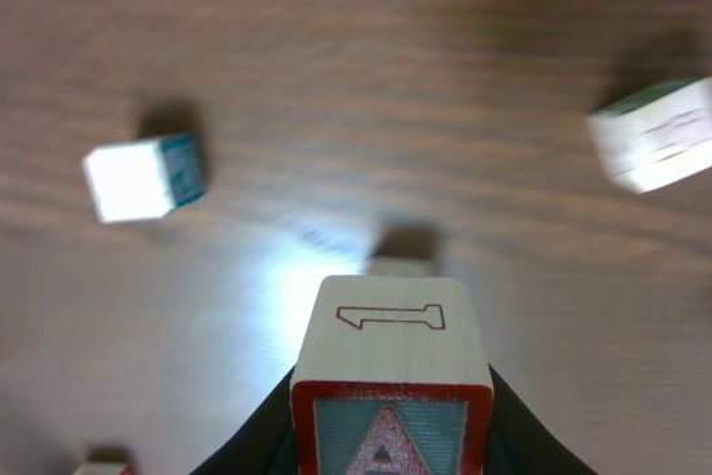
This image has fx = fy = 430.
**Give the sideways, vertical and forward/back distances from the fingertips to the cube @ (143, 173).**
It's 9.9 cm to the left, 2.2 cm up and 9.6 cm forward.

